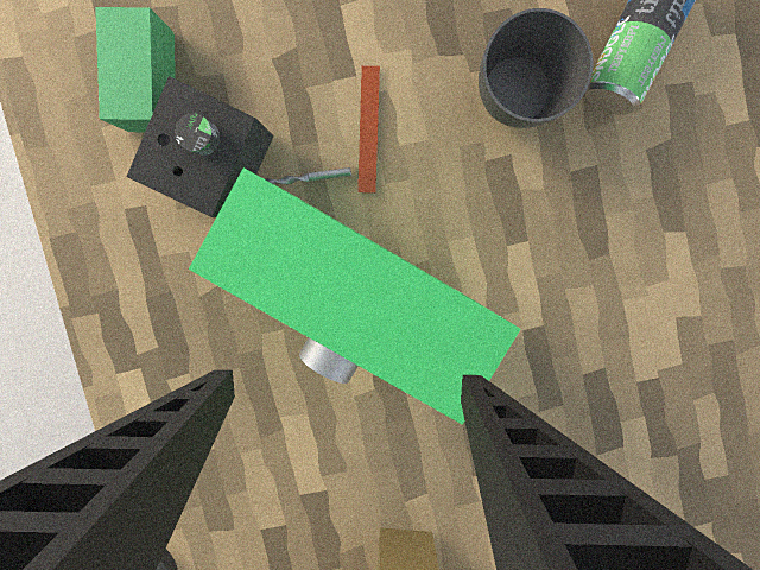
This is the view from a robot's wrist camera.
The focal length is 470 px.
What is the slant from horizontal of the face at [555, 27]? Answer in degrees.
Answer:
85°.
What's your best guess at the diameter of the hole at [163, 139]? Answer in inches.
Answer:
0.4 inches.
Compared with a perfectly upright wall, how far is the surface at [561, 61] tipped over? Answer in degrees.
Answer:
14°.
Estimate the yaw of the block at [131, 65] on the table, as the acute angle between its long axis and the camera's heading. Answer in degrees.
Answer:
2°.
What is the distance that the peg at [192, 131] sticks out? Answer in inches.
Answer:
0.8 inches.
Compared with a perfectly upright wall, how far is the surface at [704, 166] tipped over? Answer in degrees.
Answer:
90°.
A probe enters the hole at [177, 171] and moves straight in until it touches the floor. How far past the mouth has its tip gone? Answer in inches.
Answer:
0.5 inches.
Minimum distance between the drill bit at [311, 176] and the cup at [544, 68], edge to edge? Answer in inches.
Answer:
5.5 inches.
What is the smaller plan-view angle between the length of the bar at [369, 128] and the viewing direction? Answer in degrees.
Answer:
1°.
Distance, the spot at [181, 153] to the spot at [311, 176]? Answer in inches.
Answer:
4.7 inches.
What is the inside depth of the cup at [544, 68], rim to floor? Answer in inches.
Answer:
2.5 inches.
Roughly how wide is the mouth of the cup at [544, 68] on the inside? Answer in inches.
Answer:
3.4 inches.
